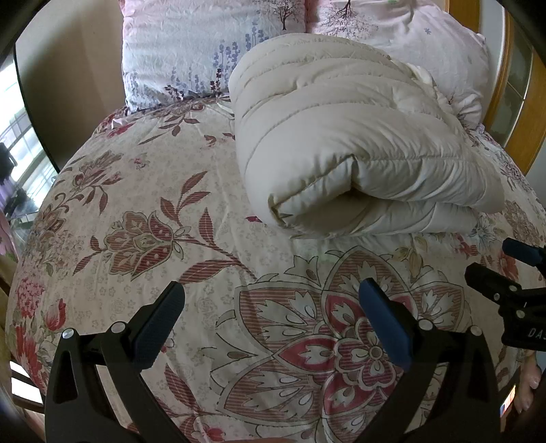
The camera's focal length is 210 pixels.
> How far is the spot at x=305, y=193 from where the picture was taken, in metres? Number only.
0.090
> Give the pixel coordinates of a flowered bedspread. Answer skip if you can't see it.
x=170, y=238
